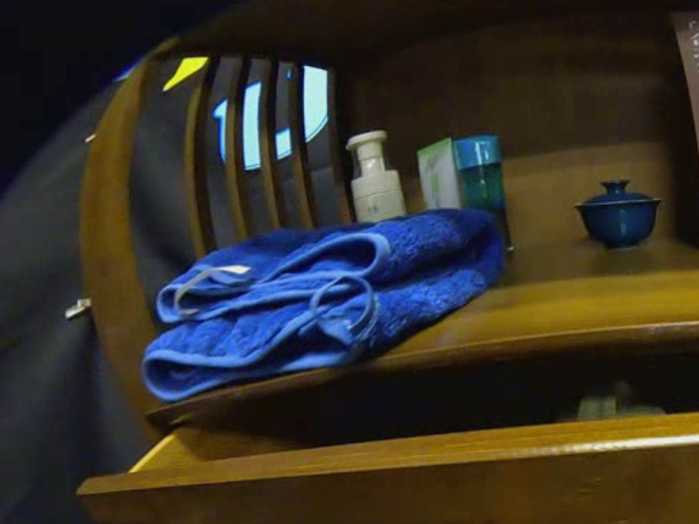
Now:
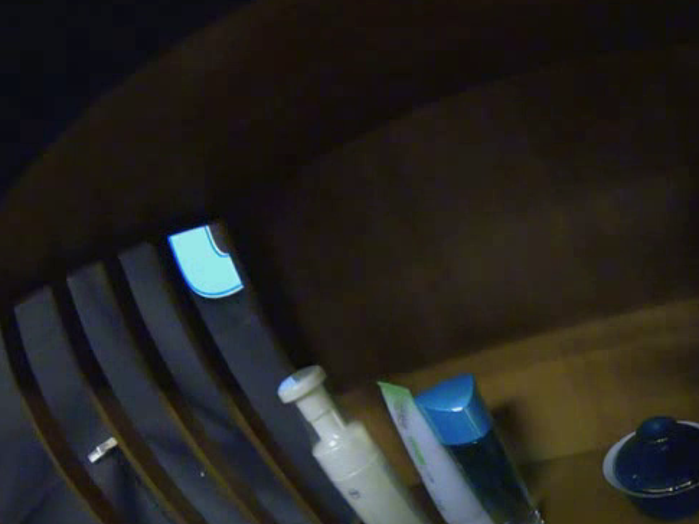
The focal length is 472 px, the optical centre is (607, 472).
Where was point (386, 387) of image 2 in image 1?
[424, 152]
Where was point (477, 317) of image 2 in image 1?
hidden
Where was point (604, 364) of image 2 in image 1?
[576, 180]
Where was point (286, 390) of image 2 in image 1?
[359, 139]
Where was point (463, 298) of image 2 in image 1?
[487, 130]
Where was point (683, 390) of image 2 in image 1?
hidden
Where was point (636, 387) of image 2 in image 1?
hidden
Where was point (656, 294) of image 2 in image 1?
[622, 137]
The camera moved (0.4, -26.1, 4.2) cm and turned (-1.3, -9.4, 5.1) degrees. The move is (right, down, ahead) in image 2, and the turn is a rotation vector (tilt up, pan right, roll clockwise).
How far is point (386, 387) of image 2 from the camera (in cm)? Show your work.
In image 1: (424, 152)
Lens distortion: too large to triangulate
Depth ≈ 28.2 cm
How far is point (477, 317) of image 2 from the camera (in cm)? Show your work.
In image 1: hidden, so can't triangulate
Depth ≈ 33.2 cm
